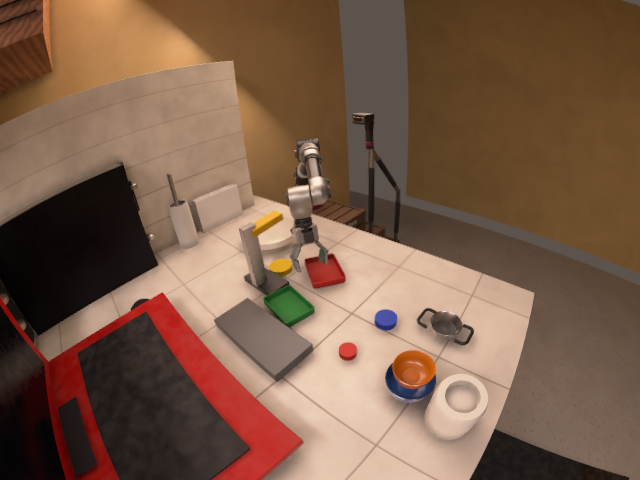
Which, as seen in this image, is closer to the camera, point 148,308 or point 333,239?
point 148,308

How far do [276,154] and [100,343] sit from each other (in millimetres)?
1595

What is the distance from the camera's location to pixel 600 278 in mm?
1948

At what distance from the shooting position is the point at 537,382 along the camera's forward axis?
51.21 inches

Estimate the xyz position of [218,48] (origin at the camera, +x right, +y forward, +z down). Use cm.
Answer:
(-58.8, 130.2, -110.9)

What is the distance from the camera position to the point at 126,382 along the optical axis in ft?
1.84

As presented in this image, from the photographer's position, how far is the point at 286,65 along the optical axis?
1.69 metres

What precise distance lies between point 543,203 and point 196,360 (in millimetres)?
3636

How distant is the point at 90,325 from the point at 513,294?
1.60m

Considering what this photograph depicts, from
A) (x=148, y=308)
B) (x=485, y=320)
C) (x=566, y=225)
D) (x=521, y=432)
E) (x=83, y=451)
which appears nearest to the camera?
(x=83, y=451)

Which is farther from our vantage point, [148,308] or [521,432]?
[521,432]

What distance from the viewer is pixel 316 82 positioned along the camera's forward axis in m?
1.94

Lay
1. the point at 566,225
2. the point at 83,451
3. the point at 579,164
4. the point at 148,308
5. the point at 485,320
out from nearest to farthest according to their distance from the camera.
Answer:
the point at 83,451, the point at 485,320, the point at 148,308, the point at 579,164, the point at 566,225

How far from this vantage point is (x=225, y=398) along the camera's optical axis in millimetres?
554

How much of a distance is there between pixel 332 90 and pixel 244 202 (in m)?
1.25

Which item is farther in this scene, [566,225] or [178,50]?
[566,225]

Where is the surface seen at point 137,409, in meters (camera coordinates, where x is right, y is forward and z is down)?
(-0.442, 0.497, 0.411)

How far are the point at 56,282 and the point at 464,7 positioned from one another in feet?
13.64

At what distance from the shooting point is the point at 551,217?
8.468 ft

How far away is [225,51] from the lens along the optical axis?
134.1cm

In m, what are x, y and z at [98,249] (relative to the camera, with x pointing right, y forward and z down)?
(-0.914, 0.916, 0.039)

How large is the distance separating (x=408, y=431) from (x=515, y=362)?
37.1cm

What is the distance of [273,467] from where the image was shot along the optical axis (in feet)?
1.37
